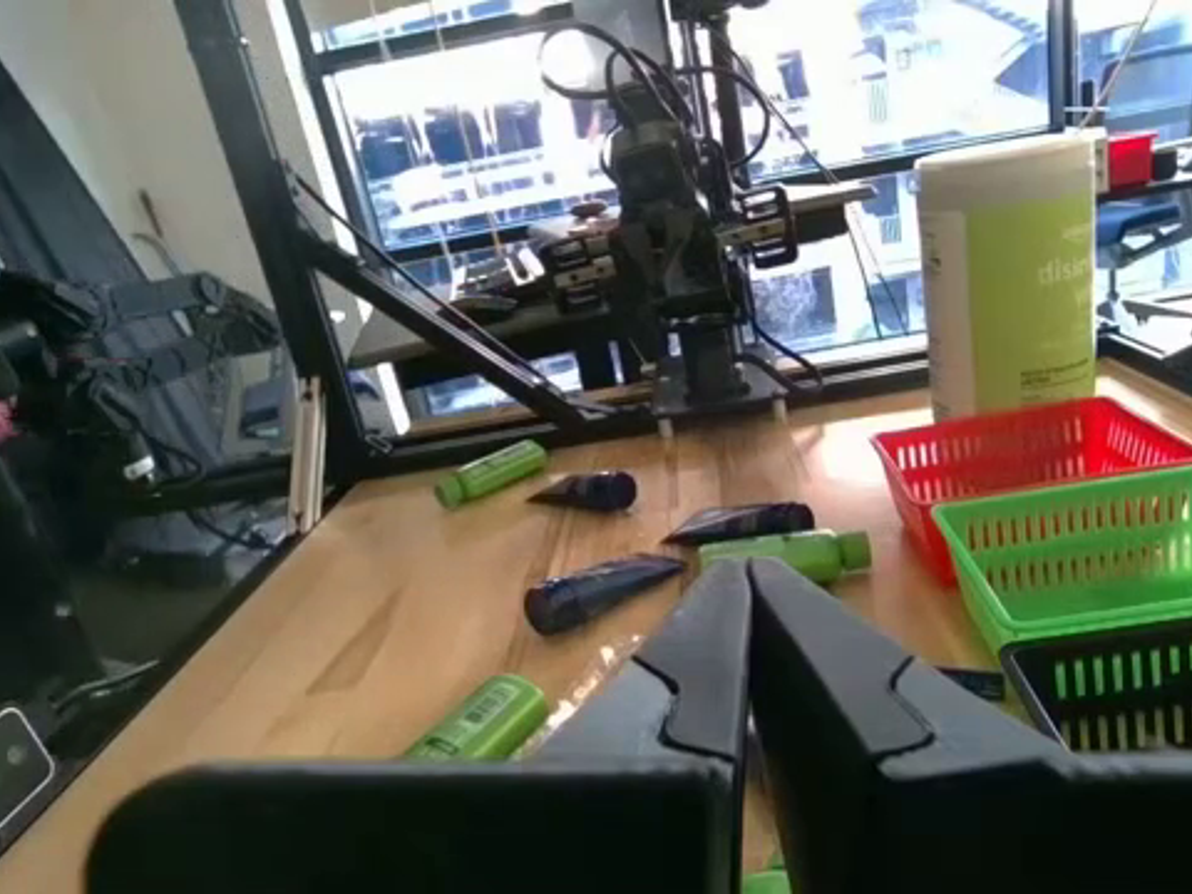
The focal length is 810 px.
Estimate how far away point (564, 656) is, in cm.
43.1
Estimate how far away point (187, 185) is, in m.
2.809
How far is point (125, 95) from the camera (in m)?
2.724
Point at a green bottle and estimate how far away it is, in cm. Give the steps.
Position in the image: (825, 555)
Edge pixels: (701, 556), (870, 556)
Size in the image = 870 - 701 = 169 px
Physical size ≈ 9.6 cm
Distance = focal length * physical size / size in the image = 810 * 9.6 / 169 = 46.0 cm
